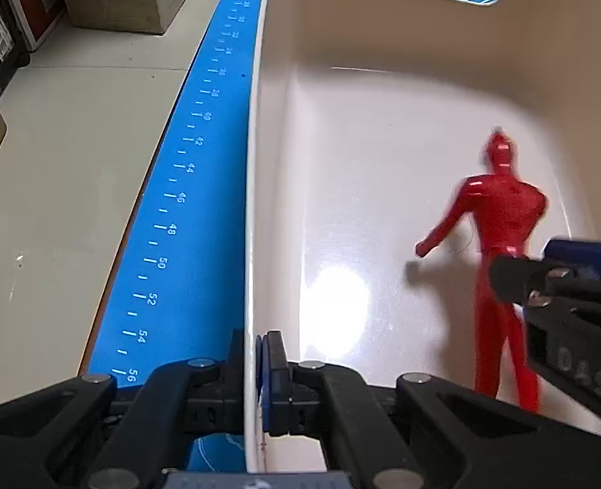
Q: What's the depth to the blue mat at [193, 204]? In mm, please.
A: About 259mm.
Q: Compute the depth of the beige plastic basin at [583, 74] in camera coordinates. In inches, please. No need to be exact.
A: About 10in.
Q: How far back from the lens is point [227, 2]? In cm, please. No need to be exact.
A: About 34cm.
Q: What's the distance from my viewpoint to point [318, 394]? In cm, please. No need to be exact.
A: About 10cm.
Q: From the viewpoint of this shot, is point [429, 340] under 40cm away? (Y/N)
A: Y.
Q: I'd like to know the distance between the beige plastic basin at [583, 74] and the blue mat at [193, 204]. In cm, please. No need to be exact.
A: About 25cm.
